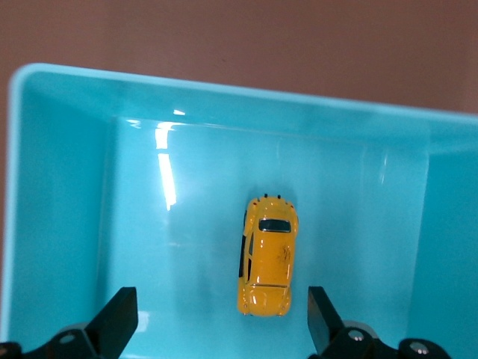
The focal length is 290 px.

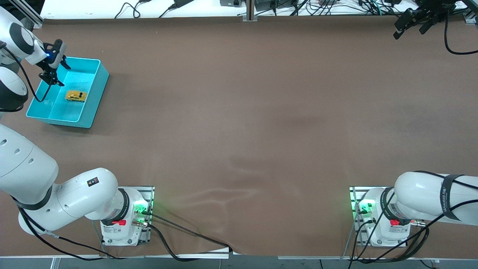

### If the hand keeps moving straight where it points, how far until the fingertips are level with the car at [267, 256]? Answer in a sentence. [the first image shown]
The remaining forward travel before the fingers are even with the car at [267, 256] is 5.1 cm.

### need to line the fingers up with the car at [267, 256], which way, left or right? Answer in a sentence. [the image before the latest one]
In the photo, the car at [267, 256] is found to the right of the gripper.

